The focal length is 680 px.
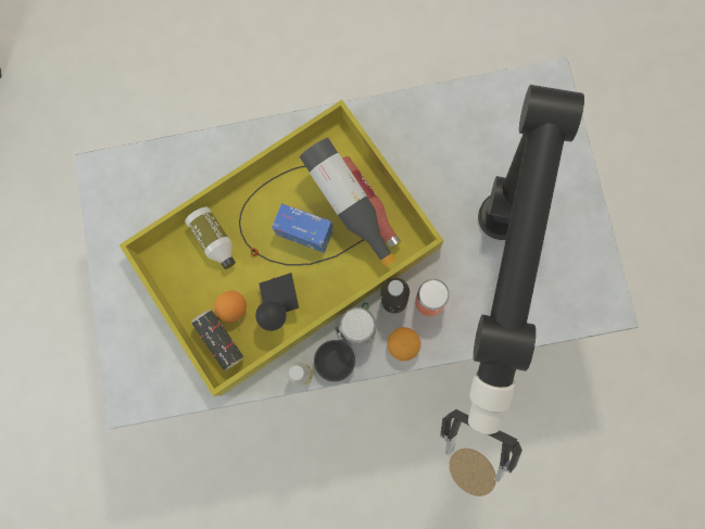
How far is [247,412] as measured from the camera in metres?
2.091

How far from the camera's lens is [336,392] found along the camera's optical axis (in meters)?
2.090

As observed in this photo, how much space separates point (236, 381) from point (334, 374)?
215mm

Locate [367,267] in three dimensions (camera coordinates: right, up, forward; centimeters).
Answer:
(3.5, -0.7, 154.5)

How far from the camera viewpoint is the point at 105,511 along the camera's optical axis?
2054 millimetres

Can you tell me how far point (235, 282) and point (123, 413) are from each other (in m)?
0.384

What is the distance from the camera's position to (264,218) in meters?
1.578

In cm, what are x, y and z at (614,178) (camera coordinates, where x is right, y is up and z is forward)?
(84.1, 27.6, 217.9)

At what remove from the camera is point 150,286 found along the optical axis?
1488mm

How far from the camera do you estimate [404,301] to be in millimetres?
1396

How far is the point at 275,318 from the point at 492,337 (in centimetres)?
50.4

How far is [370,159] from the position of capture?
1594mm

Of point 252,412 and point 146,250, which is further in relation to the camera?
point 252,412

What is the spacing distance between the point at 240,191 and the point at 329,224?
0.251 m

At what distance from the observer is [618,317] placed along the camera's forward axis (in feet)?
4.921

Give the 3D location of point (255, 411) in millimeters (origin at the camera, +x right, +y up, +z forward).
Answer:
(-301, -456, 2091)

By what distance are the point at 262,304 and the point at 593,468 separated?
1.201 meters

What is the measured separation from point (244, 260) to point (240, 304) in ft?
0.414

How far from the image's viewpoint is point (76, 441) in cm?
209.8
